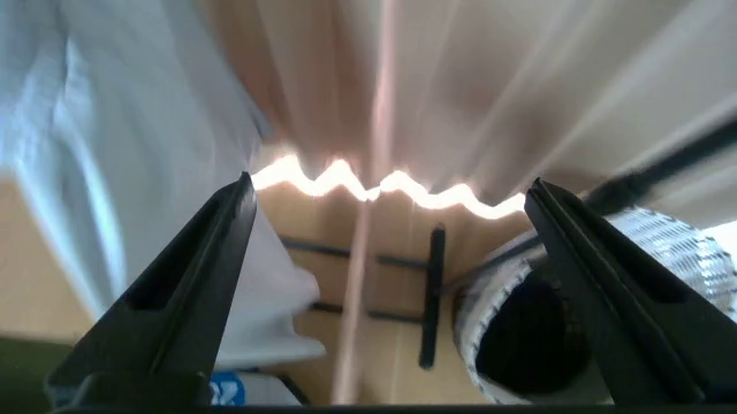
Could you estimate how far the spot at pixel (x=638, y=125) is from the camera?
Looks like 74.5 centimetres.
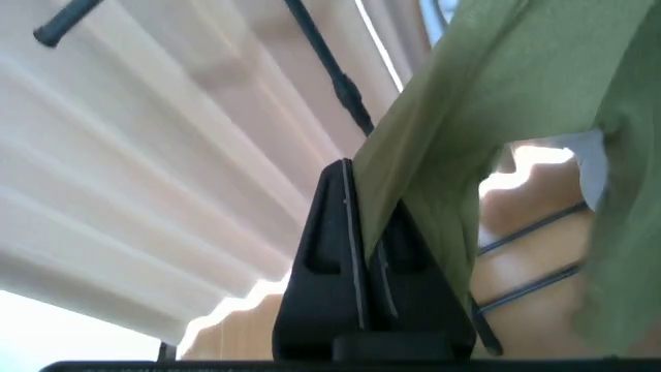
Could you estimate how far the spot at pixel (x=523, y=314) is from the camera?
Looks like 98.0 centimetres.
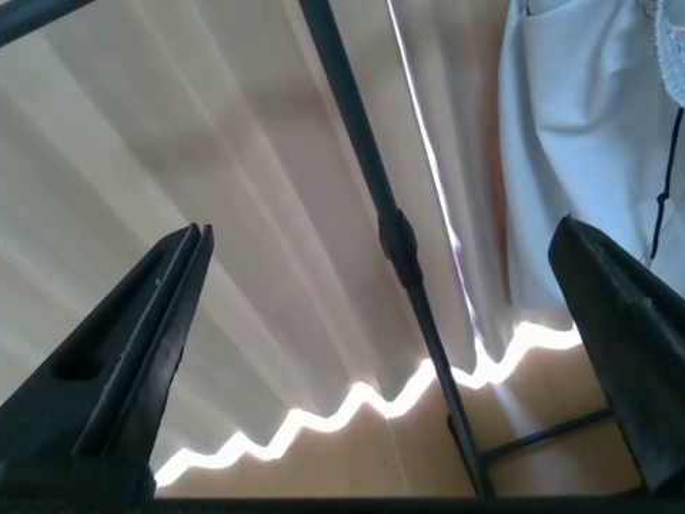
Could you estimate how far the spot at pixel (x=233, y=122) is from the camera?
Looks like 66.4 centimetres.
